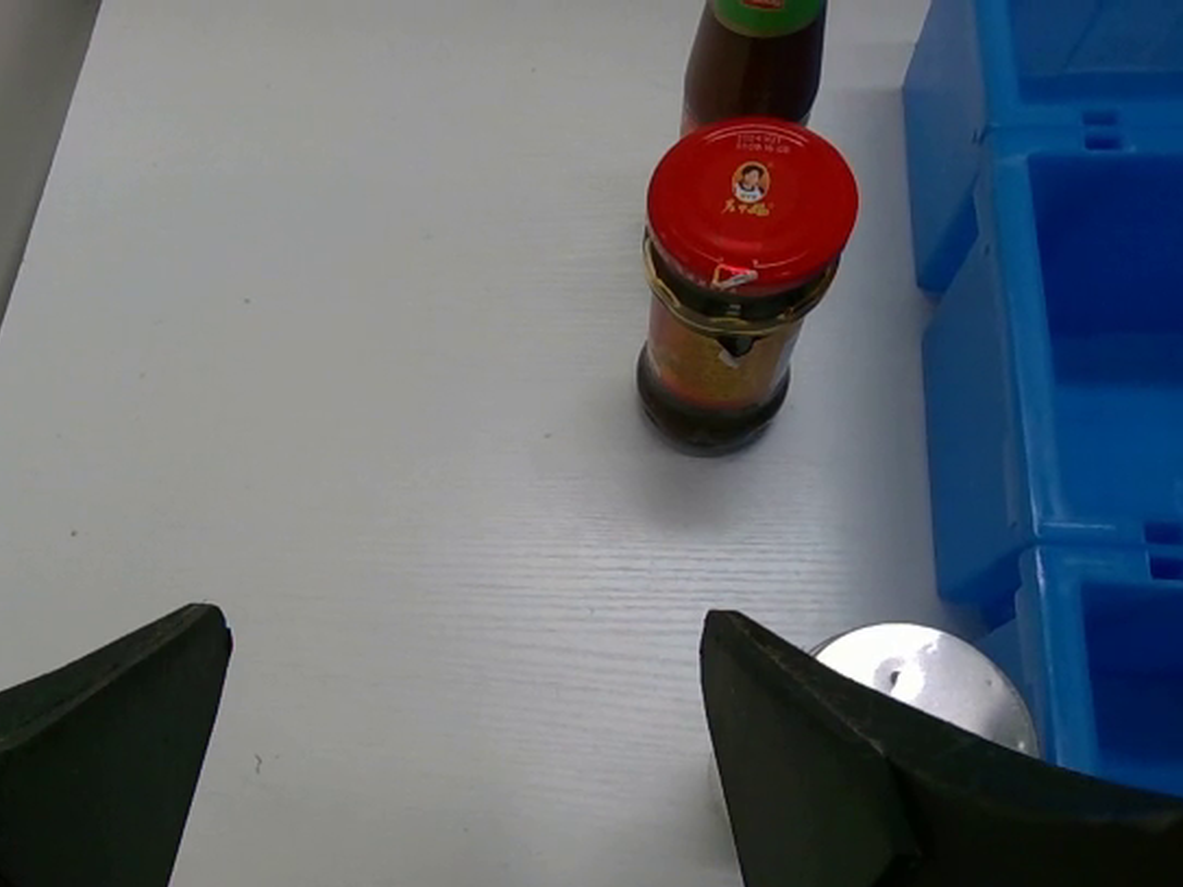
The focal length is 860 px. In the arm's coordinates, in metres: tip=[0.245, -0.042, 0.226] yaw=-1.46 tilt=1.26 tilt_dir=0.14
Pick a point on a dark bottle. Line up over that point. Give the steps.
Dark bottle: at (759, 49)
Spot straight below the gripper: (526, 764)
Error right in the image ≈ 0.094 m
Error up in the image ≈ 0.237 m
Image right, in the arm's axes = (cos(yaw), sin(yaw)) = (cos(-1.46), sin(-1.46)) = (0.111, -0.994)
Image up, in the arm's axes = (-sin(yaw), cos(yaw)) = (0.994, 0.111)
Move = error right * image right + error up * image up = 0.094 * (0.111, -0.994) + 0.237 * (0.994, 0.111) = (0.246, -0.067) m
Goal = tip + move = (0.245, -0.042) + (0.246, -0.067) = (0.491, -0.109) m
Length of the move = sqrt(0.246^2 + (-0.067)^2) = 0.255 m
Lined up before moving (within 0.02 m)? 0.255 >= 0.02, so no
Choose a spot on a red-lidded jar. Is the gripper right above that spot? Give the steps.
Red-lidded jar: at (754, 197)
Spot straight below the gripper: (526, 764)
Error right in the image ≈ 0.082 m
Error up in the image ≈ 0.158 m
Image right, in the arm's axes = (cos(yaw), sin(yaw)) = (cos(-1.46), sin(-1.46)) = (0.111, -0.994)
Image up, in the arm's axes = (-sin(yaw), cos(yaw)) = (0.994, 0.111)
Move = error right * image right + error up * image up = 0.082 * (0.111, -0.994) + 0.158 * (0.994, 0.111) = (0.166, -0.064) m
Goal = tip + move = (0.245, -0.042) + (0.166, -0.064) = (0.411, -0.106) m
Length of the move = sqrt(0.166^2 + (-0.064)^2) = 0.178 m
Lined up (within 0.02 m)? 0.178 >= 0.02, so no
